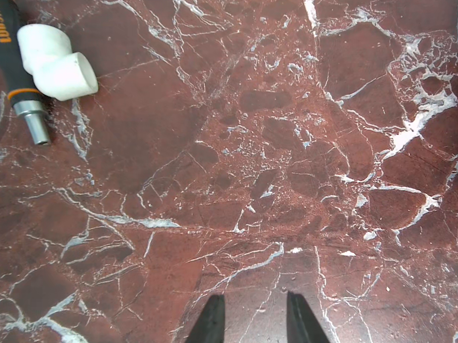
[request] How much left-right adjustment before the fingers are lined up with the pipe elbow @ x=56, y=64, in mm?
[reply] 170 millimetres left.
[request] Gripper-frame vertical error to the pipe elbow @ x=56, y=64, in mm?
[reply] 64 millimetres up.
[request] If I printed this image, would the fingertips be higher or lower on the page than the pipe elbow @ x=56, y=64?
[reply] Lower.
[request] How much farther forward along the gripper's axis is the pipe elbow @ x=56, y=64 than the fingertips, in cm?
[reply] 16.3 centimetres.
